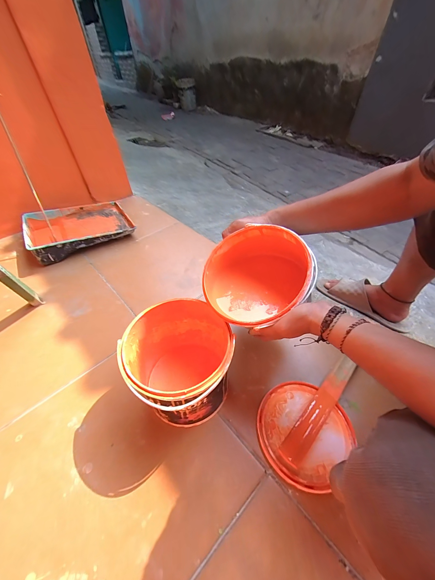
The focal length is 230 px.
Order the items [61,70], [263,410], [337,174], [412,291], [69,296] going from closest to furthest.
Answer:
[263,410]
[412,291]
[69,296]
[61,70]
[337,174]

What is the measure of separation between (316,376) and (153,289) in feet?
1.64

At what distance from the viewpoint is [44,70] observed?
0.79 metres

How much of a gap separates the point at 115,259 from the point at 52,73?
68.3 centimetres

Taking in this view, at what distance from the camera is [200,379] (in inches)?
19.38

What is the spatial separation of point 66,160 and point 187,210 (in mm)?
579

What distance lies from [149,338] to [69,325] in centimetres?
32.0

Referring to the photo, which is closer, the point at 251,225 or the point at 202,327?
the point at 251,225

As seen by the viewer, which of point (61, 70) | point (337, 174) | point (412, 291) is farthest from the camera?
point (337, 174)

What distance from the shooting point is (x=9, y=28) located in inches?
25.13

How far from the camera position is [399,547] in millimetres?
159

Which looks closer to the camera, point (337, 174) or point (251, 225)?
point (251, 225)

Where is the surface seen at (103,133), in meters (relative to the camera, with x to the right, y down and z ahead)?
(-0.495, -0.677, 0.976)

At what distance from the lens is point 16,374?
525mm

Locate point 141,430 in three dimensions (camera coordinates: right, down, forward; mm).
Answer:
(-148, 272, 436)

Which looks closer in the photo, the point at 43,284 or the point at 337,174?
the point at 43,284

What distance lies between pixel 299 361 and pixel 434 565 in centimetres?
39.4

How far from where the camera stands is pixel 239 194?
4.909 ft

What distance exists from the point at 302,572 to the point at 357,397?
0.959ft

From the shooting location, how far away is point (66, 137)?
0.93m

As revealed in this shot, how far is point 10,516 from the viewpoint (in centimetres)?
37.0

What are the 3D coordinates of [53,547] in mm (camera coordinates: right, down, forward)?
(-249, 392, 342)

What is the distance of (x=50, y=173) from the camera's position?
103.0 centimetres
